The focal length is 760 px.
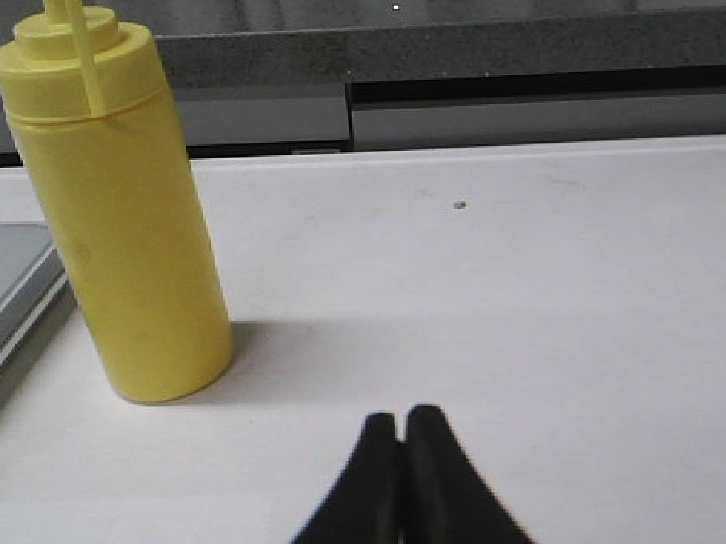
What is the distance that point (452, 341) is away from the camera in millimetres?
383

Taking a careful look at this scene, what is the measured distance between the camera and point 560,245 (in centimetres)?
44.7

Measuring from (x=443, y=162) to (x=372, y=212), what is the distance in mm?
86

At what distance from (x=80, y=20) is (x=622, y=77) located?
1.349 ft

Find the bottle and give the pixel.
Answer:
(114, 202)

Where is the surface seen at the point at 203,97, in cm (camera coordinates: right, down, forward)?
(-12.0, -13.3, 58.2)

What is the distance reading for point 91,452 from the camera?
0.344 metres

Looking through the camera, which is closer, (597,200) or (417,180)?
(597,200)

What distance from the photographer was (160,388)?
360 mm

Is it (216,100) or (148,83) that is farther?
(216,100)

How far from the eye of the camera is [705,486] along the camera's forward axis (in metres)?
0.292

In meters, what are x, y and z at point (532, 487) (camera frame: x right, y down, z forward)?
(0.068, 0.086, 0.301)

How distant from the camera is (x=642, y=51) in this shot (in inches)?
20.14

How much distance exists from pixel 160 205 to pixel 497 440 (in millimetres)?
172

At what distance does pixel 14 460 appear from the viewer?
346 mm

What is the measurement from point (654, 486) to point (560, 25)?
331 mm

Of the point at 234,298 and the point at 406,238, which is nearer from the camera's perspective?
the point at 234,298

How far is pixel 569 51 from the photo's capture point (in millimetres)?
517
